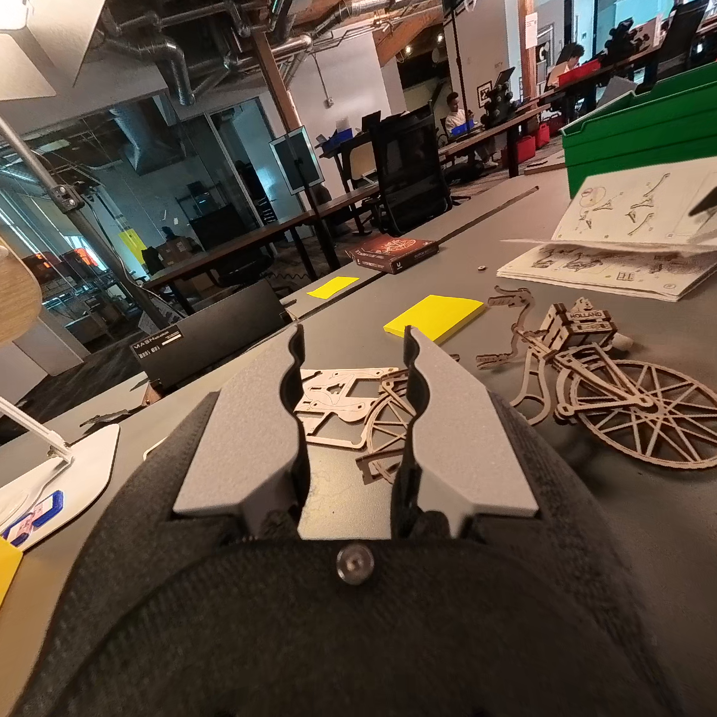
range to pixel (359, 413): 24.3 centimeters.
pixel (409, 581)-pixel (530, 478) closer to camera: Pixel (409, 581).
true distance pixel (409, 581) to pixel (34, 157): 76.8 centimeters.
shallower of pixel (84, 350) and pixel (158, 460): Pixel (158, 460).
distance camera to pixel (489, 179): 444.1 centimeters.
